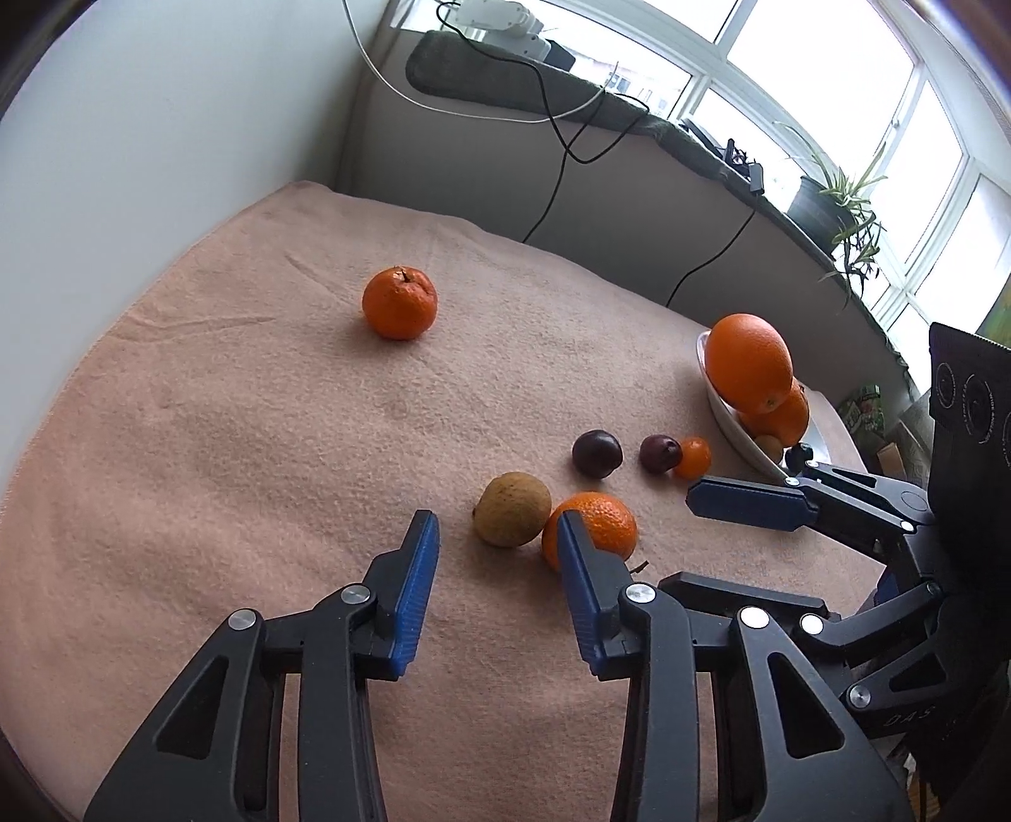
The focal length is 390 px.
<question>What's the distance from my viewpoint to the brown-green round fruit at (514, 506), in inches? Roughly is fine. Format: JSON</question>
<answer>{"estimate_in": 5}</answer>
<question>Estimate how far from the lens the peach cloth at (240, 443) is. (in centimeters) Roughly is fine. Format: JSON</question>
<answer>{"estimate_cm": 13}</answer>
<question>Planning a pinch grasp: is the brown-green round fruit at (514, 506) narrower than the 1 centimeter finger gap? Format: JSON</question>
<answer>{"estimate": false}</answer>
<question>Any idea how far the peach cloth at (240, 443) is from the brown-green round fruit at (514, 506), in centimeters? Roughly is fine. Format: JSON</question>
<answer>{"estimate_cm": 11}</answer>
